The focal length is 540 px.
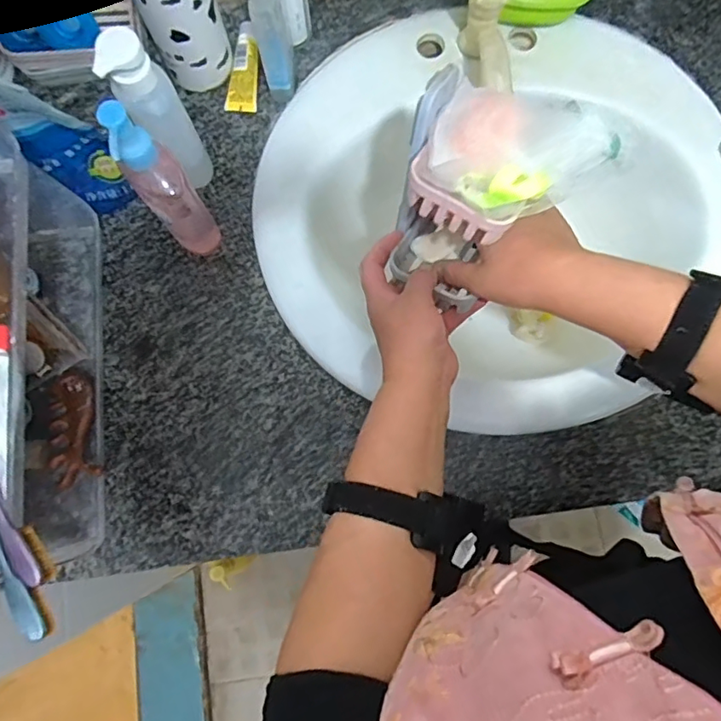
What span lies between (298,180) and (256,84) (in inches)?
4.75

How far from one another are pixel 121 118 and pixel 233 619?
119.1 cm

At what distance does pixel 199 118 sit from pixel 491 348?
0.397 m

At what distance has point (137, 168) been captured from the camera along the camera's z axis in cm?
41.1

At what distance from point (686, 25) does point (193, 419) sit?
67.2cm

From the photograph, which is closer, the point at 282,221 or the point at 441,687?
the point at 441,687

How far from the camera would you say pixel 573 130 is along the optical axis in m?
0.577

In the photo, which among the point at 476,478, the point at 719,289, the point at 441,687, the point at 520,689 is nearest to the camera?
the point at 520,689

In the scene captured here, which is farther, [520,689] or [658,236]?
[658,236]

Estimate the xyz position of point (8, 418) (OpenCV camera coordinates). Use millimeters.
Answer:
(-239, 39, 368)

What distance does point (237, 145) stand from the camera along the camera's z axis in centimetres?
57.0

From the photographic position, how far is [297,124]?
56.5 centimetres

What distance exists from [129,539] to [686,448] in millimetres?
522

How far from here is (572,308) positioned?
1.217ft

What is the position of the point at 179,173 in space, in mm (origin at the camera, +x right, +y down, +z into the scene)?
(-143, -148, 430)

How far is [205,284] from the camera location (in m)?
0.540

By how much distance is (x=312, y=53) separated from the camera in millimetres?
591

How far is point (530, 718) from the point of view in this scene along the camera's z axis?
0.188 m

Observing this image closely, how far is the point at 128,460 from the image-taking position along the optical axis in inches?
20.00

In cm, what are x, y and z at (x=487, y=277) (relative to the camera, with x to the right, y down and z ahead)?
(9.6, -6.3, 40.9)

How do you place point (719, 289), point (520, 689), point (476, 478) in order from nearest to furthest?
1. point (520, 689)
2. point (719, 289)
3. point (476, 478)

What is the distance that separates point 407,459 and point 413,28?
47.7 cm
